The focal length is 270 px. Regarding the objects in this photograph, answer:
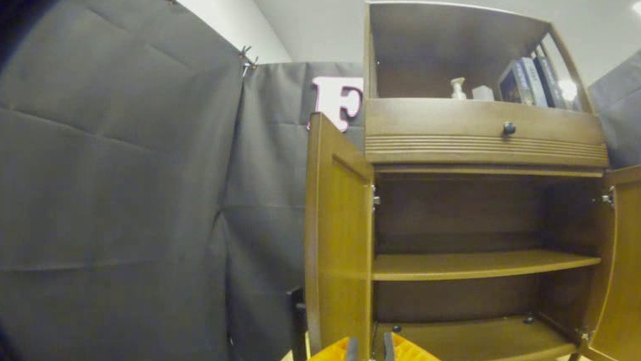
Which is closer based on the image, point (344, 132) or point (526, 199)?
point (526, 199)

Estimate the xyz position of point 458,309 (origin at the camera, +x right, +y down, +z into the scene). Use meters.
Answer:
(0.466, 0.508, 0.743)

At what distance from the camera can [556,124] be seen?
41.9cm

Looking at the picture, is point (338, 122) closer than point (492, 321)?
No

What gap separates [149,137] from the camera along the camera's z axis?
72.0 cm

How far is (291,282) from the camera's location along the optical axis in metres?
1.01

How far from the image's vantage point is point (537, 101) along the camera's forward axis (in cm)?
56.8

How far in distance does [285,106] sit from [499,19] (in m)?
0.98

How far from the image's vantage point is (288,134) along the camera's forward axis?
1169 millimetres

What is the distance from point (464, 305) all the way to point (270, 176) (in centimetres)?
93.7

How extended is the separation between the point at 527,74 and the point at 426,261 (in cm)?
72.1

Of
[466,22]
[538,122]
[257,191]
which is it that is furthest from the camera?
[257,191]

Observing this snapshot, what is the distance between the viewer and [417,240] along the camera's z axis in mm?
806

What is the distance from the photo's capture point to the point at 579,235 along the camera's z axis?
45.5cm

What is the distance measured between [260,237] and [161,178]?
1.528 feet

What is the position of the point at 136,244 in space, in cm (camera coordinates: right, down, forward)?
(-54.3, 18.8, 62.7)

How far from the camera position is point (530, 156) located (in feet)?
1.40

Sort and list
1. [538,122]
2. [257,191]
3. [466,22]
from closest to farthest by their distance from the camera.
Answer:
[538,122] → [466,22] → [257,191]

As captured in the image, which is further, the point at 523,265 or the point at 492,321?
the point at 492,321

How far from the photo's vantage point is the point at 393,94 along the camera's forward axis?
0.93m

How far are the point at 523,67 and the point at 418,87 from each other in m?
0.41

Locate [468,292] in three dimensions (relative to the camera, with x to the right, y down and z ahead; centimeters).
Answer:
(49.8, 43.5, 74.5)

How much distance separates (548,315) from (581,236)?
0.36m
